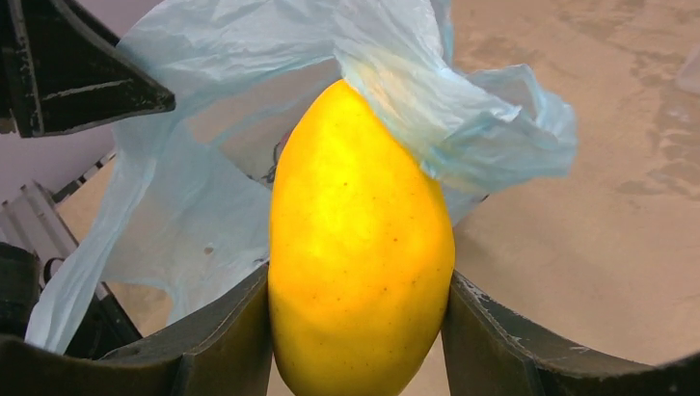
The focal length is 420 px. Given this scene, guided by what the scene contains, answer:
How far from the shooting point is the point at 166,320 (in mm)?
404

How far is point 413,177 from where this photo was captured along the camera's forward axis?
12.2 cm

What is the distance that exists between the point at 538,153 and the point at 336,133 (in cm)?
6.0

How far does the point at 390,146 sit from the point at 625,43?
1.370 ft

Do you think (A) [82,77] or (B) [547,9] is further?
(B) [547,9]

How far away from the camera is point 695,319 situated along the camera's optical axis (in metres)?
0.271

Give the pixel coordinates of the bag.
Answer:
[239, 96]

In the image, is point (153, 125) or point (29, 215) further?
point (29, 215)

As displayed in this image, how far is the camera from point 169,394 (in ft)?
0.199

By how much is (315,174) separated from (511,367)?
2.86 inches

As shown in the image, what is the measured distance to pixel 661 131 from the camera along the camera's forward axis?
35.0 centimetres

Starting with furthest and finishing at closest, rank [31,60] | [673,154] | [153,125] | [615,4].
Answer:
1. [615,4]
2. [673,154]
3. [153,125]
4. [31,60]

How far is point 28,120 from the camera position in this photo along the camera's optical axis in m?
0.222

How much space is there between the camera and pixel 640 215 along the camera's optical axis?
1.047ft

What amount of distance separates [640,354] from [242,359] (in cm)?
29.0

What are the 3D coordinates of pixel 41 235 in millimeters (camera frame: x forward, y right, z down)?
(525, -379, 47)

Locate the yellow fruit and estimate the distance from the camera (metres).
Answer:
(359, 250), 0.111 metres

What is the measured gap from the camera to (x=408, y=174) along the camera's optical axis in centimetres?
12.2

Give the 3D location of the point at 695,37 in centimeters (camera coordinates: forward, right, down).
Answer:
(39.1, 33.5, -15.6)
